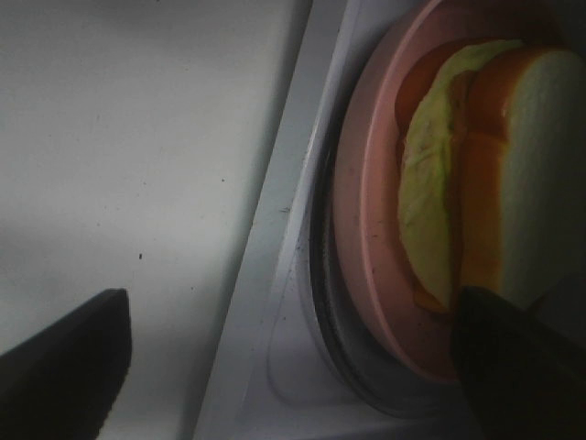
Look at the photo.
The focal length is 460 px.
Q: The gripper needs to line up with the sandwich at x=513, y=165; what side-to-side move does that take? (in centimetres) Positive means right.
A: +10.5
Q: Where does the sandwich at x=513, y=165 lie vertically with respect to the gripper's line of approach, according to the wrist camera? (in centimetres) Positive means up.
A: +1.1
